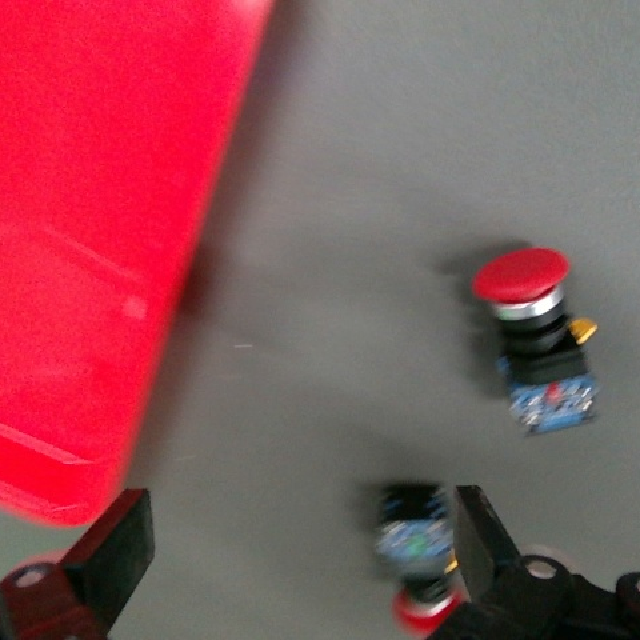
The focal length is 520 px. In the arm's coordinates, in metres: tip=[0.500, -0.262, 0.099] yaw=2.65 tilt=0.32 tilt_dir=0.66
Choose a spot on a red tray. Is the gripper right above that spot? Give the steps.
Red tray: at (71, 123)
Spot straight below the gripper: (344, 367)
Offset right in the image ≈ -0.125 m
Offset up in the image ≈ 0.120 m
Image right, in the arm's axes = (cos(yaw), sin(yaw)) = (cos(2.65), sin(2.65)) = (-0.882, 0.472)
Image up, in the arm's axes = (-sin(yaw), cos(yaw)) = (-0.472, -0.882)
Move = offset right × image right + offset up × image up = -0.125 × (-0.882, 0.472) + 0.120 × (-0.472, -0.882) = (0.054, -0.165) m
Target = tip + move = (0.500, -0.262) + (0.054, -0.165) = (0.554, -0.427) m
Length of the move = √(0.054² + (-0.165)²) = 0.174 m
Lined up (within 0.02 m)? 0.174 ≥ 0.02, so no
